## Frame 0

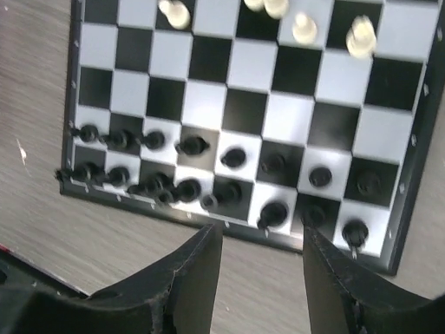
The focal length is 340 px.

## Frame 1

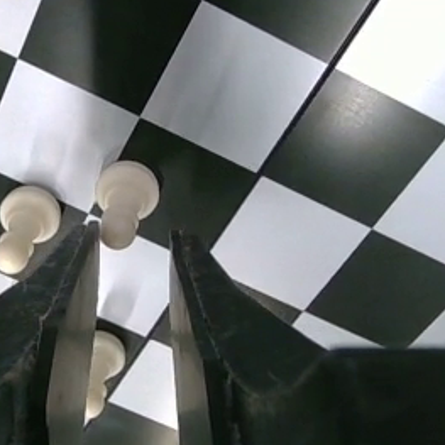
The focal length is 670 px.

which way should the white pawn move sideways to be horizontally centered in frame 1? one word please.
Right

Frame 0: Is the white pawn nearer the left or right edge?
Right

